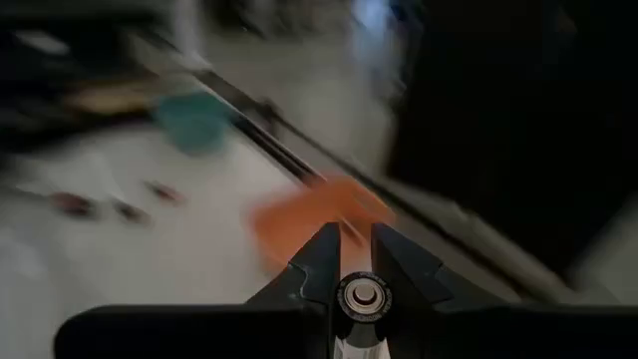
The 3D distance between point column 354, row 267 and the battery at column 363, row 295 comes to twelve inches.
Between point column 367, row 111 and the battery at column 363, row 295, the more distant from the lens is point column 367, row 111.
The vector from point column 305, row 292 to point column 7, row 308 has a length of fifteen inches.
Relative to the camera, point column 480, row 136 sits at a depth of forty-six inches.
Point column 7, row 308 sits twelve inches from the camera.
